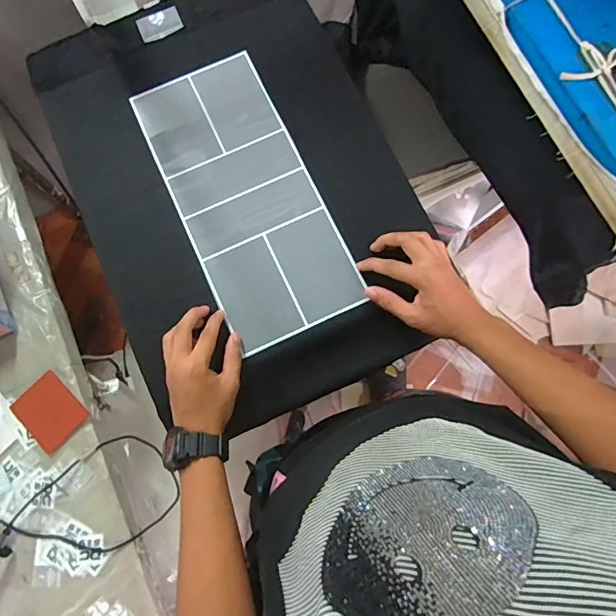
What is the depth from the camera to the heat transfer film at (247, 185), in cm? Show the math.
Edge pixels: (188, 74), (308, 329)
True size parallel to the image plane ~ 36.6 cm
Size in pixels = sqrt((308 - 188)**2 + (329 - 74)**2) = 282 px
Focal length ~ 450 px
Distance = focal length * true size / size in pixels = 450 * 36.6 / 282 = 58.4 cm
